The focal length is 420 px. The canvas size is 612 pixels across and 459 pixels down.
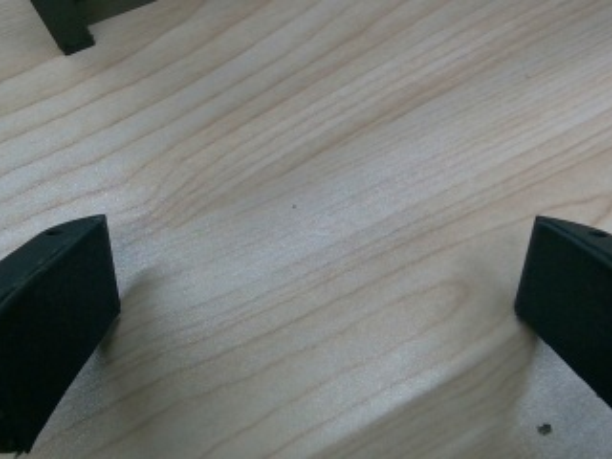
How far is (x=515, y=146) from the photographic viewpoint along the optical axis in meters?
0.118

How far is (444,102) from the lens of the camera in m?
0.123

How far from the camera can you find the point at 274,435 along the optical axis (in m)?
0.084

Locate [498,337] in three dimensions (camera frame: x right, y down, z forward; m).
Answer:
(0.043, 0.024, 0.096)

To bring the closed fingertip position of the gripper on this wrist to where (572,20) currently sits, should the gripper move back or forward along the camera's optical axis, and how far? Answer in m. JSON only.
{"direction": "forward", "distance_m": 0.027}

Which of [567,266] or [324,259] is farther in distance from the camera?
[324,259]

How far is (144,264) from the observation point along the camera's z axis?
97 millimetres

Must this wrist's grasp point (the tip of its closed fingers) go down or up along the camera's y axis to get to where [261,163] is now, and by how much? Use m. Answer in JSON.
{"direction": "up", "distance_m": 0.024}

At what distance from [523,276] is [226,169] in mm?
74

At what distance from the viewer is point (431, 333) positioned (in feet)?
0.311

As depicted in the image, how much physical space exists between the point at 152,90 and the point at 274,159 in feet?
0.142

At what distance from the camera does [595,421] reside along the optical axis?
9.0 centimetres

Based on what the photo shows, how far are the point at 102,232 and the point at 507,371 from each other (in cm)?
8.9

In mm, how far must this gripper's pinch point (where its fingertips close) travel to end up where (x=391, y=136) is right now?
38

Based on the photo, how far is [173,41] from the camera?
0.127 meters

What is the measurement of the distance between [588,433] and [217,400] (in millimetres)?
77

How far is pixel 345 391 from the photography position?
0.291ft

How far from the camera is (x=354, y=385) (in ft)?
0.293

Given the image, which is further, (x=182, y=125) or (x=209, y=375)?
(x=182, y=125)

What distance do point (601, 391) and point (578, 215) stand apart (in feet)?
0.181

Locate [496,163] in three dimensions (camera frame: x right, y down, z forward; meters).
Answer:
(0.051, -0.018, 0.115)

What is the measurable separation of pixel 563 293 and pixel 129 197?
9.7 cm

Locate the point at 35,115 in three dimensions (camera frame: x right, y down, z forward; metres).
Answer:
(-0.077, -0.032, 0.113)

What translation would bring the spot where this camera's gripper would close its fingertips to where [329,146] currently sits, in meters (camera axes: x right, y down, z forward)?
(0.003, -0.029, 0.001)
